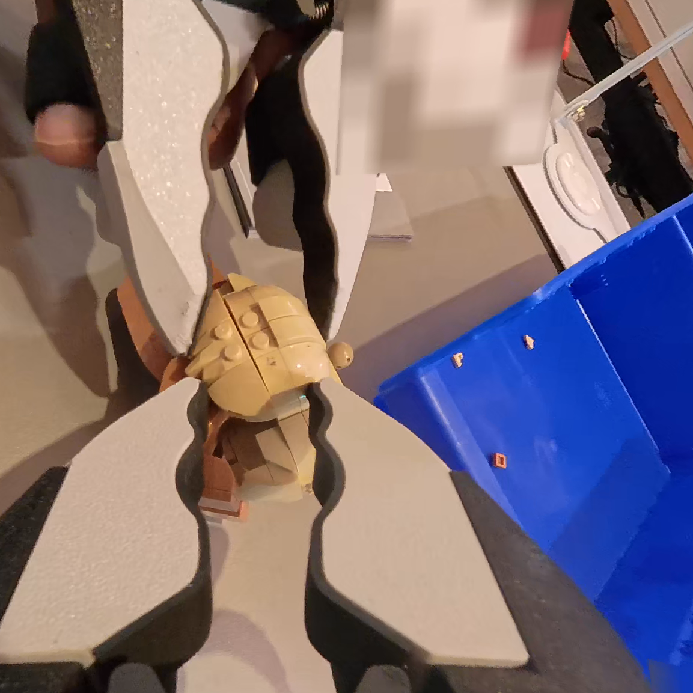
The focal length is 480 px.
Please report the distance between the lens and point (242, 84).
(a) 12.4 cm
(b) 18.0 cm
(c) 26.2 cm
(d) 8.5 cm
b
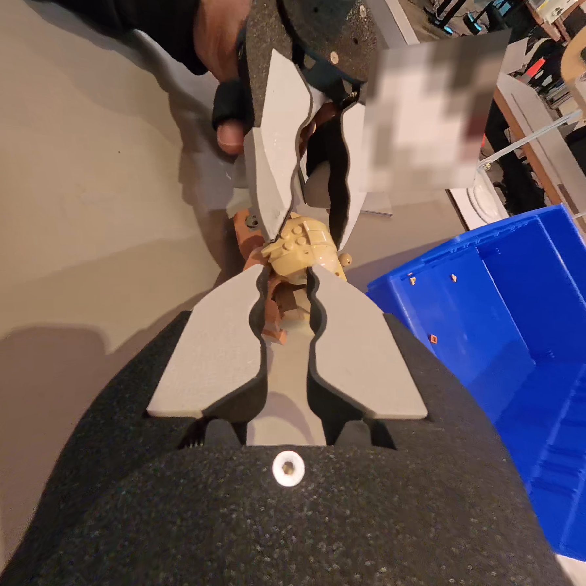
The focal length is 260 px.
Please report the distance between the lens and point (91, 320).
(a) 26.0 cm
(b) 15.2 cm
b
